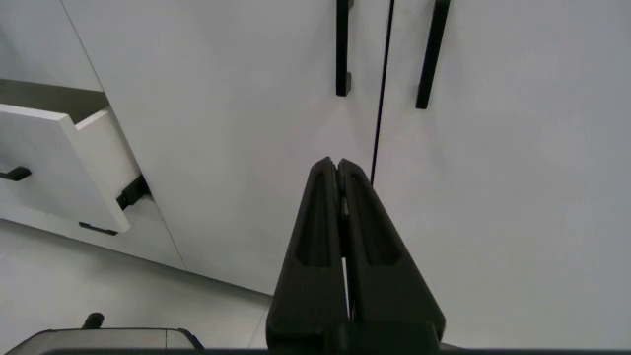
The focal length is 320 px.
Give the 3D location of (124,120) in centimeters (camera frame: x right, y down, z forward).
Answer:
(-28.6, -8.9, 48.1)

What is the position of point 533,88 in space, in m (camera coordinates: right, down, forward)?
(0.191, -0.080, 0.281)

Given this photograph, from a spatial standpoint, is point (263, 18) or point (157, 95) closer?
point (263, 18)

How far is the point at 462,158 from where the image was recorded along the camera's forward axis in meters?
0.34

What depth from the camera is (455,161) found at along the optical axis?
34.7cm

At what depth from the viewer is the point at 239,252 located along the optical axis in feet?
1.99

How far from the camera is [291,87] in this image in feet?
1.17

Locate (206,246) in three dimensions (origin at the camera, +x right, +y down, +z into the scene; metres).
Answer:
(-0.212, 0.129, 0.631)

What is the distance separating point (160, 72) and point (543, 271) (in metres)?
0.54

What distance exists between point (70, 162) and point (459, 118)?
53.2 cm

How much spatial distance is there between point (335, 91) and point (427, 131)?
0.10 metres

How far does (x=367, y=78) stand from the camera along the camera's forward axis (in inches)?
12.74

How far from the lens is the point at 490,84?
0.29 m

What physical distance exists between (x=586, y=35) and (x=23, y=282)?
1.21 meters

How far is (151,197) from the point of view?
590mm

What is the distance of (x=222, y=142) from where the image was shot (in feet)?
1.46

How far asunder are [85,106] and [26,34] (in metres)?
0.11

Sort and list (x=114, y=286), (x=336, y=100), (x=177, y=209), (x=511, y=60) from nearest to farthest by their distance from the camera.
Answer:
(x=511, y=60), (x=336, y=100), (x=177, y=209), (x=114, y=286)

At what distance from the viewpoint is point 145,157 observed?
520 mm

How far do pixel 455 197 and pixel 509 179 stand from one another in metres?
0.06

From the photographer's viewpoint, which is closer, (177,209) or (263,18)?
(263,18)

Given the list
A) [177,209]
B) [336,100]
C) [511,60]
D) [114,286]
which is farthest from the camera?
[114,286]

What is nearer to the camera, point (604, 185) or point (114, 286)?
point (604, 185)
